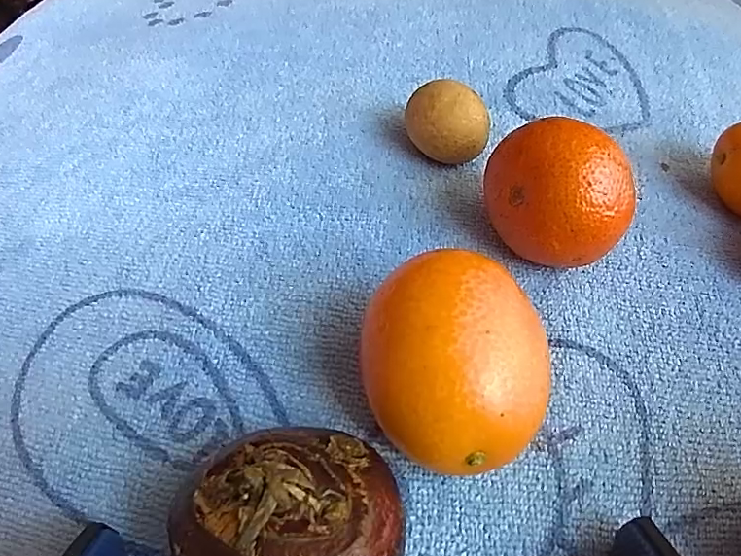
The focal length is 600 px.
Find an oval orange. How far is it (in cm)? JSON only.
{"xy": [454, 344], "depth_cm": 10.2}
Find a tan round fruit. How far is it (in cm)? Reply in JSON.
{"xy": [443, 117], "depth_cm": 16.4}
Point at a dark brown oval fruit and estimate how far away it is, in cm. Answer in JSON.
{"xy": [287, 533], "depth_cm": 9.0}
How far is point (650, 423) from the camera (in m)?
0.126
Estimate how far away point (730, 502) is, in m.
0.114
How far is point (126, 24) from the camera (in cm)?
23.4
